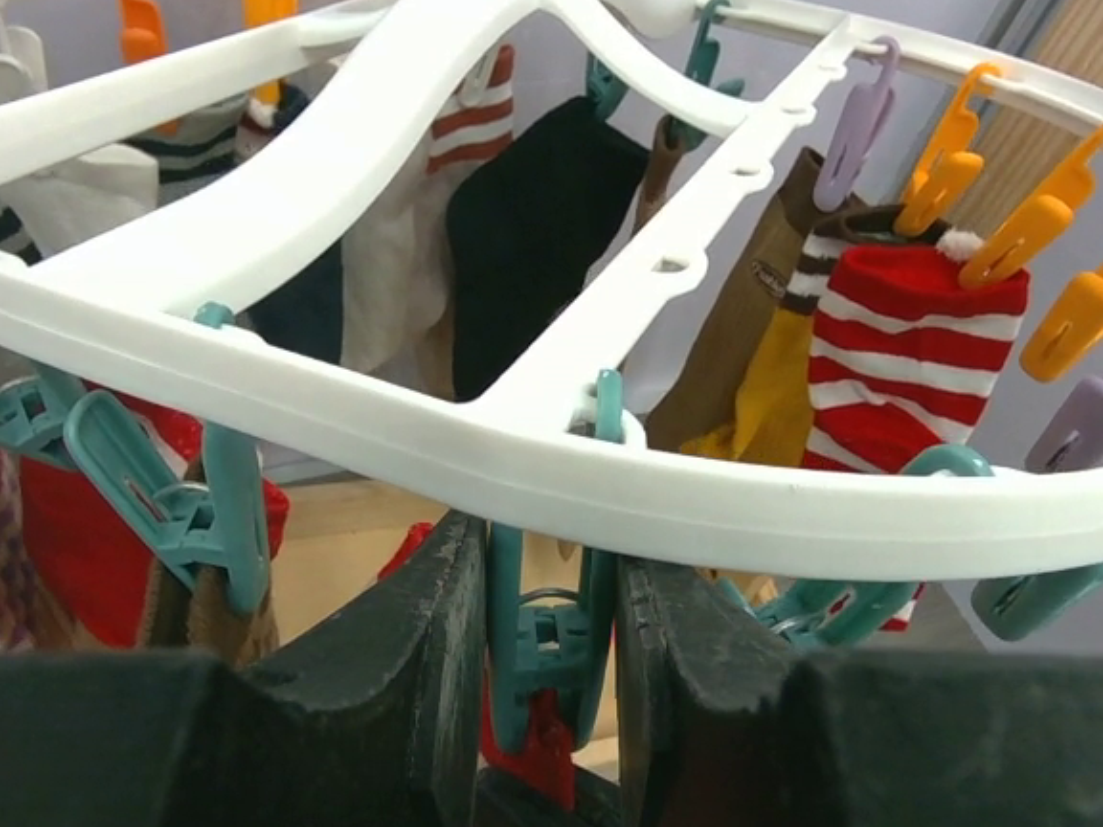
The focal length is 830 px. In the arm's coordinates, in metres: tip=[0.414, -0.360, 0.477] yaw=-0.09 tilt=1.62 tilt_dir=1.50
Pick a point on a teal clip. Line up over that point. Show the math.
Teal clip: at (544, 638)
Where the gripper would land: (544, 527)
Offset right in the image ≈ 0.000 m
Offset up in the image ≈ -0.021 m
Image right, in the arm's axes = (cos(yaw), sin(yaw)) = (cos(-0.09), sin(-0.09)) = (0.996, -0.090)
Image up, in the arm's axes = (-sin(yaw), cos(yaw)) = (0.090, 0.996)
Move = offset right × image right + offset up × image up = 0.000 × (0.996, -0.090) + (-0.021) × (0.090, 0.996) = (-0.002, -0.021) m
Goal = tip + move = (0.414, -0.360) + (-0.002, -0.021) = (0.412, -0.381) m
Length of the move = √((-0.002)² + (-0.021)²) = 0.021 m
Lined up before the move (within 0.02 m)? 0.021 ≥ 0.02, so no
